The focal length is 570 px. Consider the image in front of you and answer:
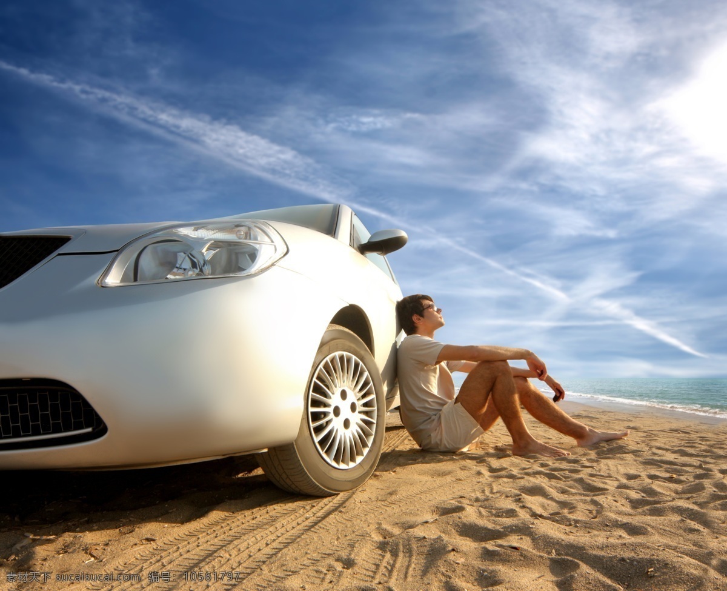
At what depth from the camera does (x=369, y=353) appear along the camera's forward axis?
3.15 metres

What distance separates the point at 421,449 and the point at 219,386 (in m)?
2.40

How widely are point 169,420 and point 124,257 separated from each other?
0.72m

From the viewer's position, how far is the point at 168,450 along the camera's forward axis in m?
2.18

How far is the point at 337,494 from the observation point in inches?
111

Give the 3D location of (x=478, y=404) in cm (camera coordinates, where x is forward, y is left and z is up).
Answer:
(398, -81, -77)

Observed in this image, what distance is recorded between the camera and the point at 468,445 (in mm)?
4098

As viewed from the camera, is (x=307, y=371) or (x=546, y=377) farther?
(x=546, y=377)

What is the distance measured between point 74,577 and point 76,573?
0.04 m

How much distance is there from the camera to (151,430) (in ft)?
6.96

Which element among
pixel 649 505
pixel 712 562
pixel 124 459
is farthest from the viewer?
pixel 649 505

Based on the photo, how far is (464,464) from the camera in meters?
3.63

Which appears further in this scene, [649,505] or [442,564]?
[649,505]

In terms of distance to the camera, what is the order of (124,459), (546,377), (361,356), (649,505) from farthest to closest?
(546,377), (361,356), (649,505), (124,459)

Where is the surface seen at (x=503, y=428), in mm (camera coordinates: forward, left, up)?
(5934, -1461, -1394)

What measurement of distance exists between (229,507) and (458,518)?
1085 mm

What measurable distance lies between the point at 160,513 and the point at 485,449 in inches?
99.0

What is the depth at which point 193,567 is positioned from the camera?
201 cm

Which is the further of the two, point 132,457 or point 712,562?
point 132,457

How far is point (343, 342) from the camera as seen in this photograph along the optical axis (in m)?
2.90

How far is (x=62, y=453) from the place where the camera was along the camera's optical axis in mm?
2143

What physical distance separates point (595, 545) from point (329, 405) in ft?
4.31

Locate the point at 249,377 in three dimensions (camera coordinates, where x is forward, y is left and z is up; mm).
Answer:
(2260, 453, -326)
